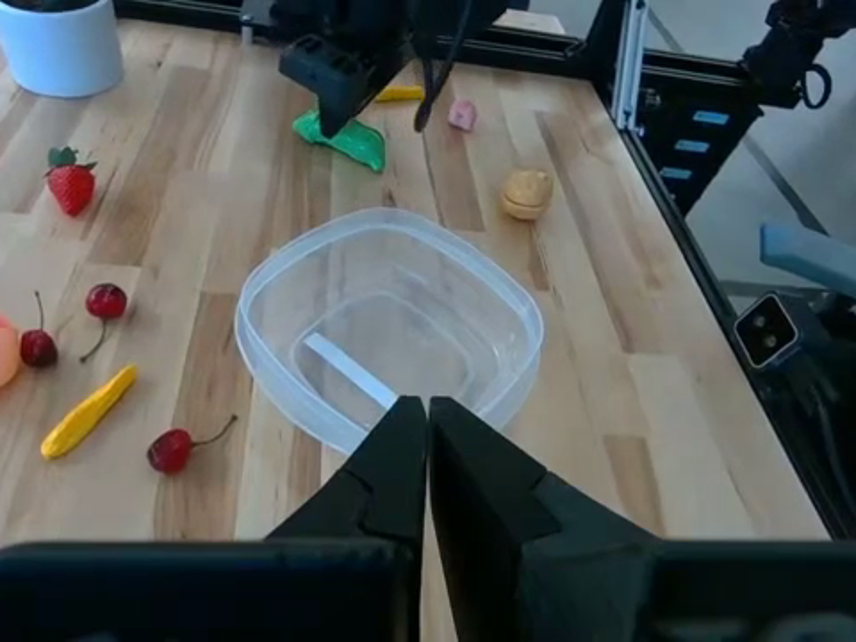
(1) What is the projected distance from the fingertips to the empty tupperware located at (391, 330) along the approach direction?
A. 19 centimetres
B. 29 centimetres
C. 13 centimetres
D. 44 centimetres
Solution: B. 29 centimetres
